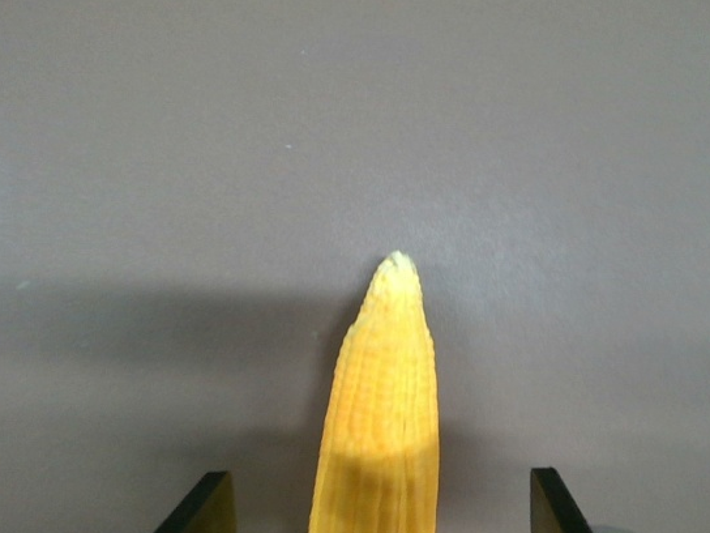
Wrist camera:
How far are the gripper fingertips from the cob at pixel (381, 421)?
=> 1.9 centimeters in a straight line.
